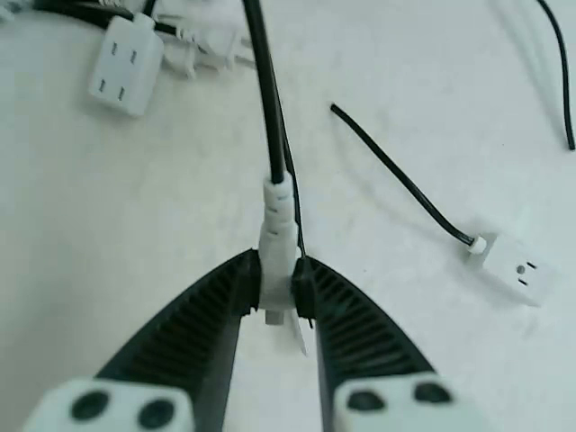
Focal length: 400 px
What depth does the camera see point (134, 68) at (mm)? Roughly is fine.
around 243 millimeters
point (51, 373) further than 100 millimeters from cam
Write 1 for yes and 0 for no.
1
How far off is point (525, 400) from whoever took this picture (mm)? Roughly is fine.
around 267 millimeters
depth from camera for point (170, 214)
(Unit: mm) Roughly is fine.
around 254 millimeters
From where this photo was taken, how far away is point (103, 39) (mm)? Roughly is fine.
around 253 millimeters
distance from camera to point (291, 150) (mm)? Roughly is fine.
around 263 millimeters
